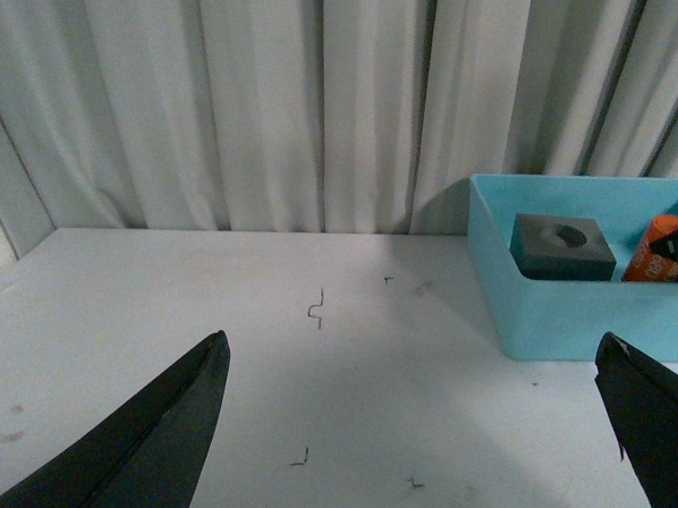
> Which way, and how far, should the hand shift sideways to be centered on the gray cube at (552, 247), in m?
Right by 0.19 metres.
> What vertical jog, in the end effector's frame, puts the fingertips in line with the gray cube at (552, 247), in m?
Down by 0.17 metres.
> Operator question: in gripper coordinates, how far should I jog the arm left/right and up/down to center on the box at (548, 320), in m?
Right by 0.16 metres / down by 0.20 metres.
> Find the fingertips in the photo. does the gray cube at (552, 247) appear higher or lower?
Higher.
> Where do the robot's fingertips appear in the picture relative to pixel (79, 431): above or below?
Above.
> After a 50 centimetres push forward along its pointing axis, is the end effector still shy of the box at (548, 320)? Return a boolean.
False
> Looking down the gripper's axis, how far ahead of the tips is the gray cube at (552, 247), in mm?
331 millimetres.
